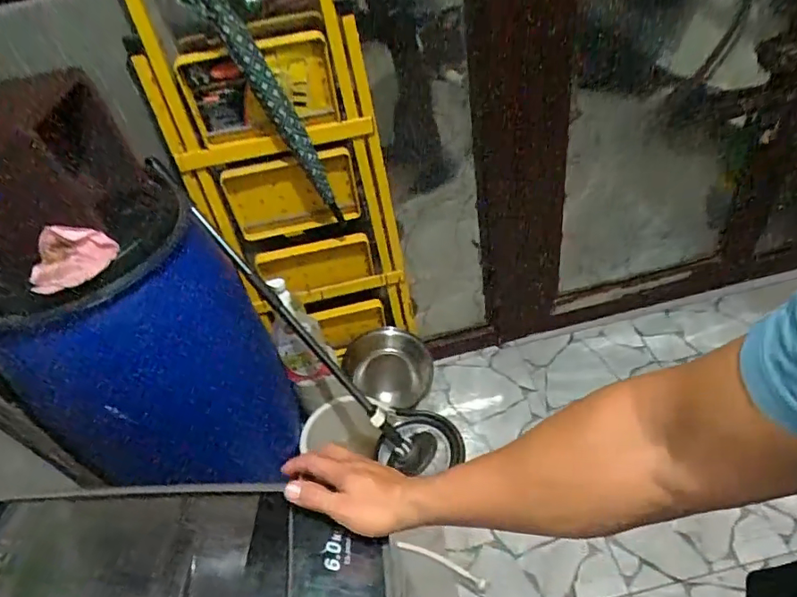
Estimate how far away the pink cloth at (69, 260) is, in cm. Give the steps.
Edge pixels: (38, 251), (119, 251)
Physical size ≈ 13.5 cm
Apparent size = 119 − 38 = 81 px
Focal length ≈ 530 px
Distance from the camera = focal length × physical size ÷ apparent size = 530 × 13.5 ÷ 81 = 88.3 cm
